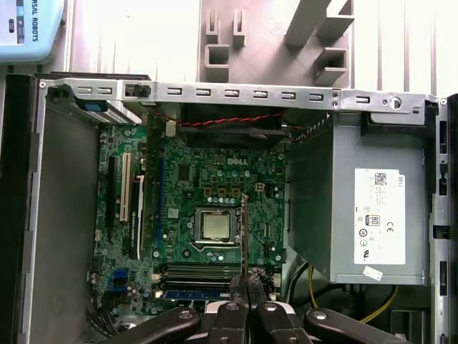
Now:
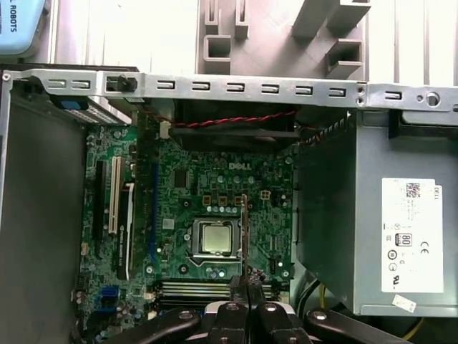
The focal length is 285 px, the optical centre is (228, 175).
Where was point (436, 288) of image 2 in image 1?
[399, 260]
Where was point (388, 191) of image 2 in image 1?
[360, 180]
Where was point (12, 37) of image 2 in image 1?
[34, 46]
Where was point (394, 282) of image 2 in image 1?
[364, 256]
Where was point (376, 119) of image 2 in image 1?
[350, 119]
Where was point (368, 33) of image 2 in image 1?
[354, 41]
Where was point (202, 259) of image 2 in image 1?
[203, 245]
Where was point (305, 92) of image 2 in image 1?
[290, 97]
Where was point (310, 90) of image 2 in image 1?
[293, 95]
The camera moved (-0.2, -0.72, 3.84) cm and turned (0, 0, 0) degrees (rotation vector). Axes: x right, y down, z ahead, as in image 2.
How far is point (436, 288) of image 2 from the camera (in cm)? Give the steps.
Same point in image 1: (399, 260)
Lens distortion: small
With the camera's turn undone = (399, 260) rotated by (0, 0, 0) degrees = (399, 260)
Parallax in x = 399 - 436 = -37 px
Pixels from centre = 399 - 228 = 171 px
Depth = (focal length * move right - pixels from centre * move ahead) / parallax = (285 * (-0.2) - 171 * 3.84) / (-37) = (-57 - 656.64) / (-37) = -713.64 / (-37) = 19.3 cm
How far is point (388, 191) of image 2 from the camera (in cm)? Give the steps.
Same point in image 1: (360, 180)
Lens distortion: small
With the camera's turn undone = (360, 180) rotated by (0, 0, 0) degrees = (360, 180)
Parallax in x = 360 - 388 = -28 px
Pixels from centre = 360 - 228 = 132 px
Depth = (focal length * move right - pixels from centre * move ahead) / parallax = (285 * (-0.2) - 132 * 3.84) / (-28) = (-57 - 506.88) / (-28) = -563.88 / (-28) = 20.1 cm
